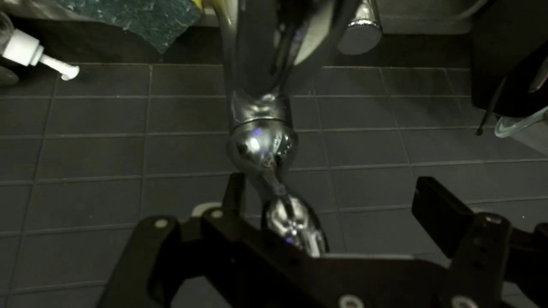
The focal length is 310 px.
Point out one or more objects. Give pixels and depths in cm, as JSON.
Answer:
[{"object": "sponge", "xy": [150, 19], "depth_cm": 28.7}, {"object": "faucet", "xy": [262, 111], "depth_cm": 20.6}]

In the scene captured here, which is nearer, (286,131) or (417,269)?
(417,269)

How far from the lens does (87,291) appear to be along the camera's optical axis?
0.276 m

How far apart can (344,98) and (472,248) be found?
1.099ft

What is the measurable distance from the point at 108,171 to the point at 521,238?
33.5 centimetres

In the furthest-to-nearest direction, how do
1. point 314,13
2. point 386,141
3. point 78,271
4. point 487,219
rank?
1. point 386,141
2. point 78,271
3. point 487,219
4. point 314,13

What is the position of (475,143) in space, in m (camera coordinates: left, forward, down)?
(-0.260, 0.408, -0.015)

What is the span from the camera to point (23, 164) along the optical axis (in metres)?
0.315

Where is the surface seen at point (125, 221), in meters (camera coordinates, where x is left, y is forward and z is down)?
(0.146, 0.305, 0.065)

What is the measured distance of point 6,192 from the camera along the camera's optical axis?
301 mm

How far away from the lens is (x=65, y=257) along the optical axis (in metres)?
0.284

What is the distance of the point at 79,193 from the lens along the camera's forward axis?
1.019ft

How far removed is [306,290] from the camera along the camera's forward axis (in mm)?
72

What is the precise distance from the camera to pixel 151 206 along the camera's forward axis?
0.316m

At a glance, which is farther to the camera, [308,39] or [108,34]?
[108,34]

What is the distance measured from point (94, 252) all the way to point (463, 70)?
52.2 centimetres

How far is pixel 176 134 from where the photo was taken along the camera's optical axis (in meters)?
0.353

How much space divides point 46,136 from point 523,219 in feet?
1.781
